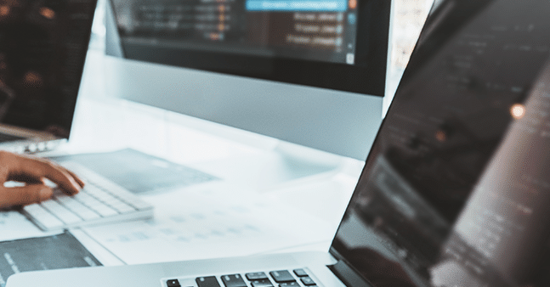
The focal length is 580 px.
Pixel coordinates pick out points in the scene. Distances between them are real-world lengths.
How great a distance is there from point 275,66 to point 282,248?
310mm

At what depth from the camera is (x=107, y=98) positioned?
5.40 feet

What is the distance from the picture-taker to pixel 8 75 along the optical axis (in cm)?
115

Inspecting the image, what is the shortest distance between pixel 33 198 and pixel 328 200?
38cm

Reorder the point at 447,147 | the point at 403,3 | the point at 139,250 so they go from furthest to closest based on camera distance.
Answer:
the point at 403,3 > the point at 139,250 > the point at 447,147

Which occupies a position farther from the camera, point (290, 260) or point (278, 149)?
point (278, 149)

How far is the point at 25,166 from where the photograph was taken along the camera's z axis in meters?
0.73

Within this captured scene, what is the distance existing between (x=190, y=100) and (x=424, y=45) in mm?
533

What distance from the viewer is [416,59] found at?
20.3 inches

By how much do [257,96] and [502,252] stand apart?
1.75 ft

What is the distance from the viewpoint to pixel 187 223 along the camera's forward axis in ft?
2.15

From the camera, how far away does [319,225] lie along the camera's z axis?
2.20 feet

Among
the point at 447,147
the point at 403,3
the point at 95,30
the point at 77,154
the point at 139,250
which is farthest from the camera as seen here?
the point at 95,30

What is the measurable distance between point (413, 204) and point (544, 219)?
0.12 meters

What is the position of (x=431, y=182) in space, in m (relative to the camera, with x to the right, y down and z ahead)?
(0.12, 0.03, 0.44)

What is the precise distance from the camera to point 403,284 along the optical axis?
413 mm

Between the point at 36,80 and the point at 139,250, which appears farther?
the point at 36,80

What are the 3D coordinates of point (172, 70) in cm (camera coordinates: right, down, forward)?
(-18, -12, 101)

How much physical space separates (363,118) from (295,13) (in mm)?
188

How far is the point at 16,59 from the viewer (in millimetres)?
1130

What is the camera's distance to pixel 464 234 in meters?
0.39

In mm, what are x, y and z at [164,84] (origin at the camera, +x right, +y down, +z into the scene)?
(-195, -103, 1031)

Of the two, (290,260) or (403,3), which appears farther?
(403,3)
